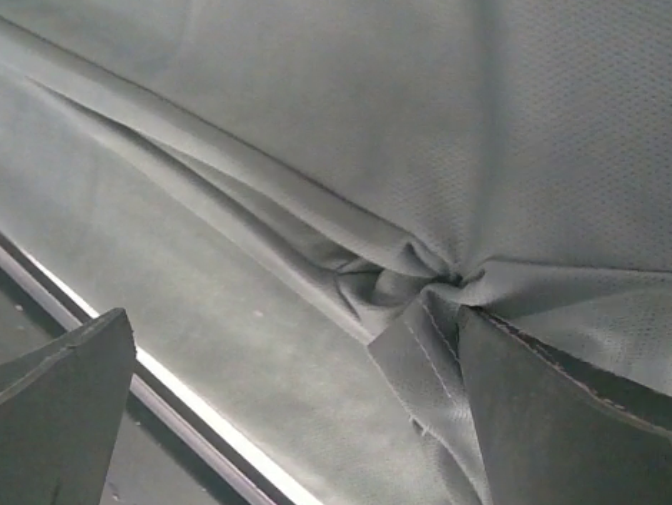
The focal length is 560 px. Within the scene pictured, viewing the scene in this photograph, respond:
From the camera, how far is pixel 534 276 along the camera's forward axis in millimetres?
140

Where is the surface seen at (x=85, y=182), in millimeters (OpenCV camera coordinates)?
(-104, -29, 225)

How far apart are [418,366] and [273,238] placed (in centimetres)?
6.1

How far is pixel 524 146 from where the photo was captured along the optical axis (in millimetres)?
138

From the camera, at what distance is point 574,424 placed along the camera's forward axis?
90 millimetres

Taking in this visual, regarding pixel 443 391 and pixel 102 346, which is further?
pixel 443 391

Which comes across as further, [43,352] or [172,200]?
[172,200]

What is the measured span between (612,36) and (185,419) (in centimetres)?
22.8

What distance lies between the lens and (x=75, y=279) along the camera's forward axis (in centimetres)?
24.8

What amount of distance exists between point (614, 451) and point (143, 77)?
0.570 ft

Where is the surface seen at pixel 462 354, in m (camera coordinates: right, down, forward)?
(0.033, 0.026, 0.148)

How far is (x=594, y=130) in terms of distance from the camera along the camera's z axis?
13.0 centimetres

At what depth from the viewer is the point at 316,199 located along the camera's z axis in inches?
6.45

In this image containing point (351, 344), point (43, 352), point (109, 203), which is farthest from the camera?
point (109, 203)

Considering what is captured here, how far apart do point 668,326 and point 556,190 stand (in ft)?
0.130

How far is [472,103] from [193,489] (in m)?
0.226

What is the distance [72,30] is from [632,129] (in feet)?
0.599

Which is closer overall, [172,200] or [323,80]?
[323,80]

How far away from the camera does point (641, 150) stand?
12.7 cm

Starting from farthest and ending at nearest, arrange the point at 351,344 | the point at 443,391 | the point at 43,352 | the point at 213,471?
the point at 213,471
the point at 351,344
the point at 443,391
the point at 43,352

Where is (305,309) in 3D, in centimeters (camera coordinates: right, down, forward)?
(-1.1, 2.0, 19.2)

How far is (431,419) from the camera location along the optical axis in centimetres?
16.0

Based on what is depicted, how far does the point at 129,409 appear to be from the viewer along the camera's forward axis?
280 mm
